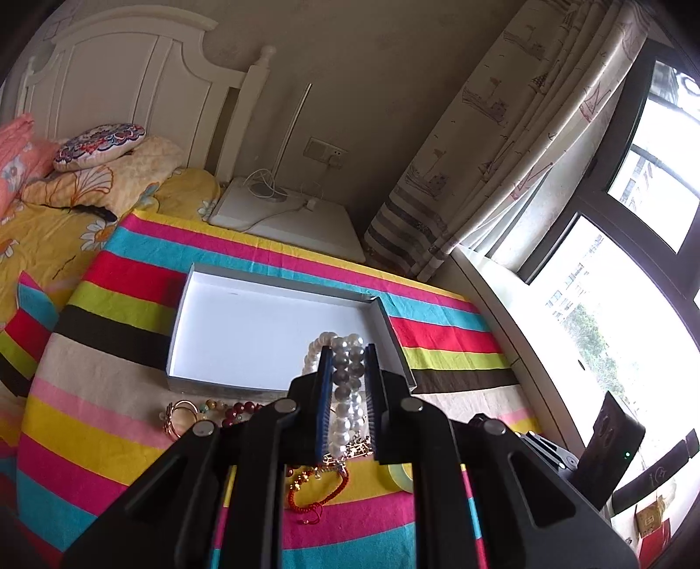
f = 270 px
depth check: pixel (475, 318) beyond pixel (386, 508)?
yes
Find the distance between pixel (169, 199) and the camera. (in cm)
about 69.7 centimeters
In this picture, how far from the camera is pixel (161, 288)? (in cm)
about 29.4 centimeters
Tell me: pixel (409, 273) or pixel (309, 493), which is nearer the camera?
pixel (309, 493)
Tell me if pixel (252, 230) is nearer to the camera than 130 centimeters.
yes
